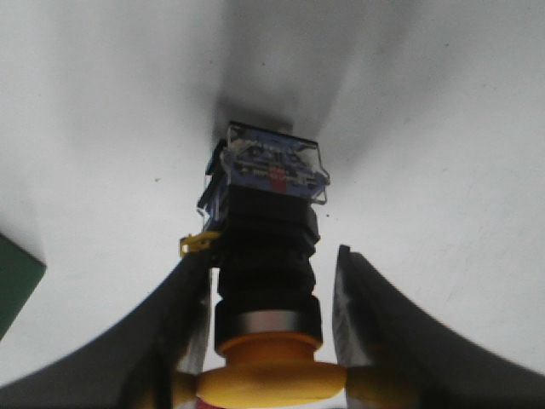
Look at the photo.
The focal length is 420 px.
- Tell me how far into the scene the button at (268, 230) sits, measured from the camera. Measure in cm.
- 11.3 centimetres
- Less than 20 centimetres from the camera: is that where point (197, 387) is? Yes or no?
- yes
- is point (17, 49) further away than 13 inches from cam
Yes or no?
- no
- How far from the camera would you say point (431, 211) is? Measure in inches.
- 6.6 inches
